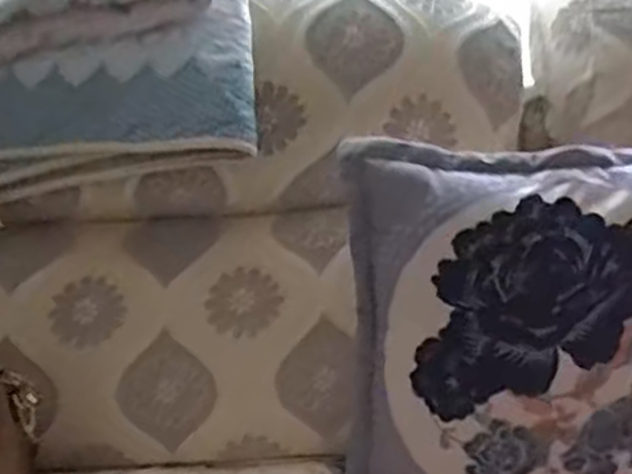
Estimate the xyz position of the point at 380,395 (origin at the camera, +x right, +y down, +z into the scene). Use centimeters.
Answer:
(6.5, 16.0, 82.0)

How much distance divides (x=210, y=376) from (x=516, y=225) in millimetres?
368

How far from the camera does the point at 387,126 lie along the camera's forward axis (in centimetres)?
96.6

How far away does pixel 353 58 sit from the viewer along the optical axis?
0.969 meters

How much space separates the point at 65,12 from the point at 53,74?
0.224 feet

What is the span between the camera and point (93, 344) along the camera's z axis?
0.920 meters

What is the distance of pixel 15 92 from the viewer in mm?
954

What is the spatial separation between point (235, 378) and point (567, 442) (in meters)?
0.358

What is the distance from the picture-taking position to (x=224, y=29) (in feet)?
2.976

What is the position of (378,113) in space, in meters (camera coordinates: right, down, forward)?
(0.069, -0.136, 0.967)

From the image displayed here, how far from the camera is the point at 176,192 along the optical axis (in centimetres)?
97.0

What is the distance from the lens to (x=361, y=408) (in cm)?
84.3

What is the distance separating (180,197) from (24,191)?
0.179m

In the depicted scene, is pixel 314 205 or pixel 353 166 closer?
pixel 353 166

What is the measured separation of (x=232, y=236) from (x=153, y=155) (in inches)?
5.08

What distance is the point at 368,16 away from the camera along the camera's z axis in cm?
98.4

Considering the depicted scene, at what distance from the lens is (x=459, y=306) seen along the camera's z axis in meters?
0.780

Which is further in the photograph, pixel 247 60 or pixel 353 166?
pixel 247 60

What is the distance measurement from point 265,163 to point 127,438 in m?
0.353

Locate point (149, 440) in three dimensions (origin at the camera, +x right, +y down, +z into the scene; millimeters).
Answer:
(-191, 232, 912)

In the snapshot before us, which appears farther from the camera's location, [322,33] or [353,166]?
[322,33]
